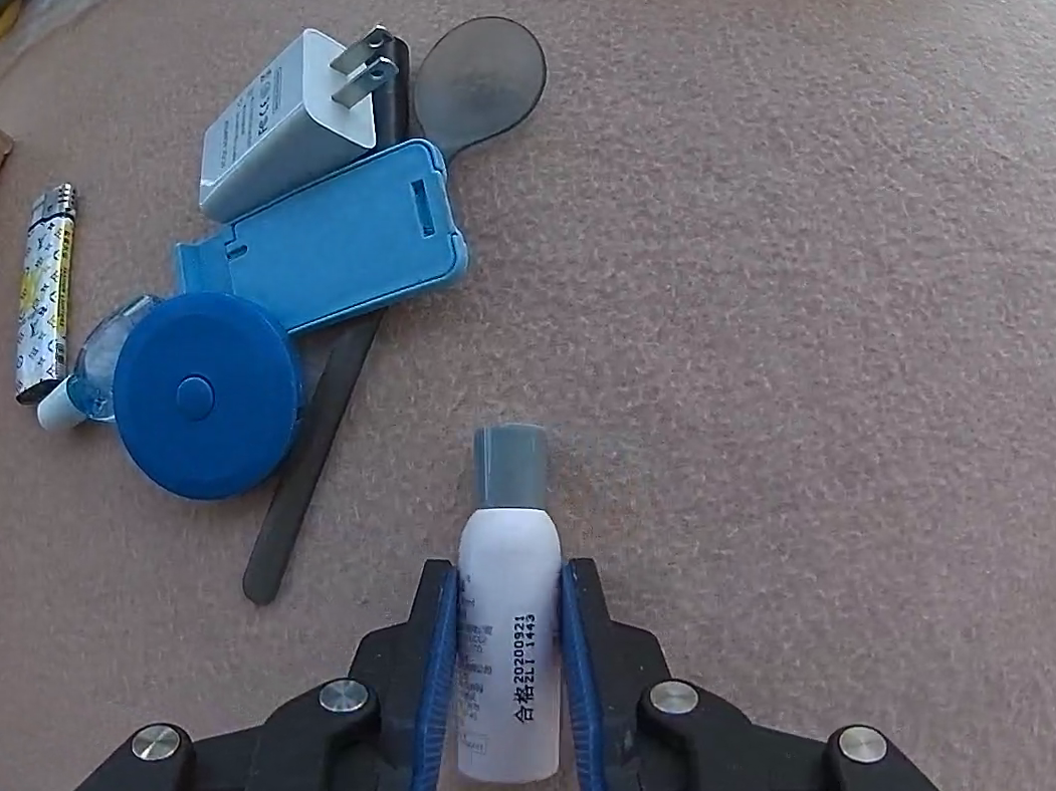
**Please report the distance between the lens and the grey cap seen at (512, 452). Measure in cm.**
12.3 cm

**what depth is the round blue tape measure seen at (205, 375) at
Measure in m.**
0.130 m

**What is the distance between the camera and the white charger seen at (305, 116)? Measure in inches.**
4.8 in

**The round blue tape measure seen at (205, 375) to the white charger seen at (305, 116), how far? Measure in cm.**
6.3 cm

